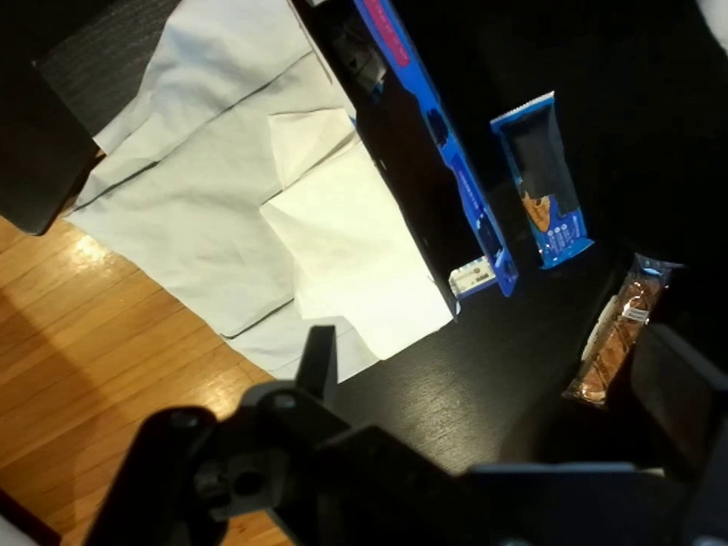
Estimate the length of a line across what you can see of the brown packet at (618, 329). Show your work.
Real size ≈ 15.2 cm
Endpoints: (581, 401), (654, 260)
Size in pixels = √((654 − 581)² + (401 − 260)²) = 159 px
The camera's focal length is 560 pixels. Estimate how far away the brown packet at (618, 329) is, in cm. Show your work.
Depth = focal length × real size / size in pixels = 560 × 15.2 / 159 = 53.5 cm
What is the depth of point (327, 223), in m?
0.432
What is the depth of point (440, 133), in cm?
27.6
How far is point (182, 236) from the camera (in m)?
0.438
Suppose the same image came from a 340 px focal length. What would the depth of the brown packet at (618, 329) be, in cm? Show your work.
Depth = focal length × real size / size in pixels = 340 × 15.2 / 159 = 32.5 cm
